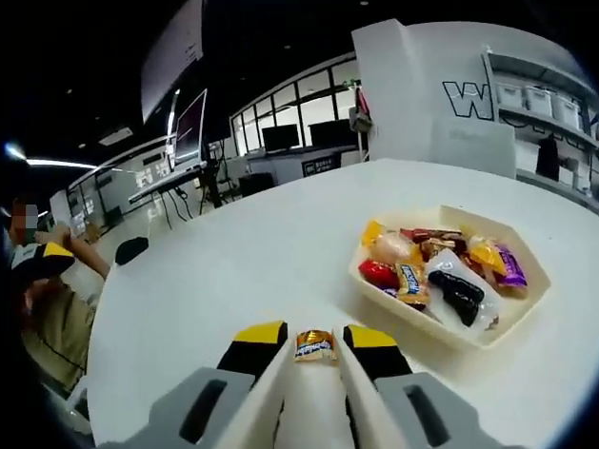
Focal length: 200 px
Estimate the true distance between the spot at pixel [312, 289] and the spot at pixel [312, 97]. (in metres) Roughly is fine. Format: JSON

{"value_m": 4.2}

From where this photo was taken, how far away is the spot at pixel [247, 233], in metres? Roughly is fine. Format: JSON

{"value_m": 0.3}

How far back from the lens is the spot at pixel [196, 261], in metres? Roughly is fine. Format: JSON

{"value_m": 0.3}

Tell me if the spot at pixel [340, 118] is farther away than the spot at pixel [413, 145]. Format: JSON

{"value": true}

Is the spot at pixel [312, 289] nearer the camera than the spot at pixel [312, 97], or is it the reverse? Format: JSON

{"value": "spot at pixel [312, 289]"}

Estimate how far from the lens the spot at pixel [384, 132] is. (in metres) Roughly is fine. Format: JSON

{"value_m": 2.2}

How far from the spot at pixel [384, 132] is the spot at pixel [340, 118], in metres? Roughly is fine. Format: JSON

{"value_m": 1.4}

